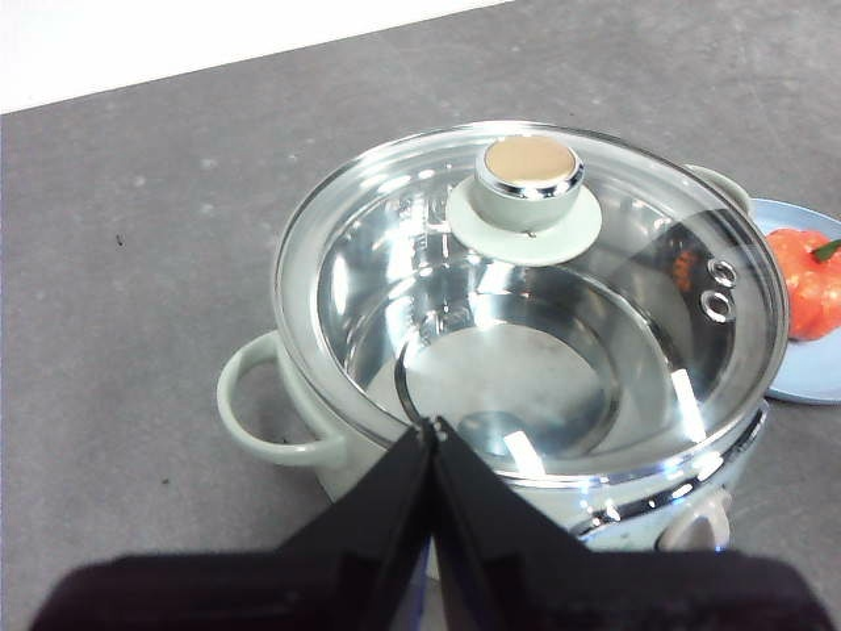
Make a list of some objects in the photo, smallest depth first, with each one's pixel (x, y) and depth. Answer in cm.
1. glass pot lid: [573, 303]; 38.7 cm
2. orange bell pepper: [810, 263]; 39.9 cm
3. blue plate: [810, 372]; 40.5 cm

